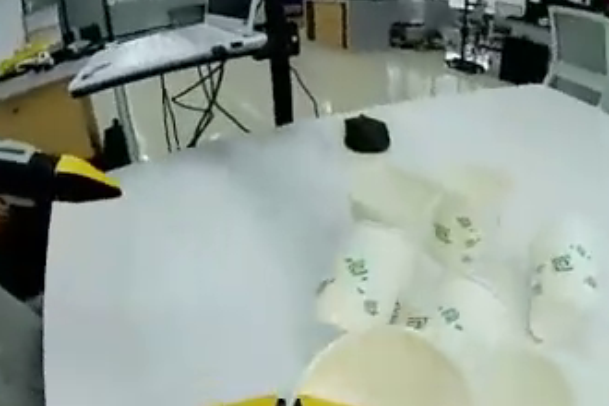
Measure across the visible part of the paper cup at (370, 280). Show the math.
Physical size ≈ 4.6 cm
Opposite edges: (335, 265), (399, 293)
Size in the image = √((399 − 335)² + (293 − 265)²) = 70 px
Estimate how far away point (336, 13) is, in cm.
450.7
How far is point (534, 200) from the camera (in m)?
0.41
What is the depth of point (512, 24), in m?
3.54
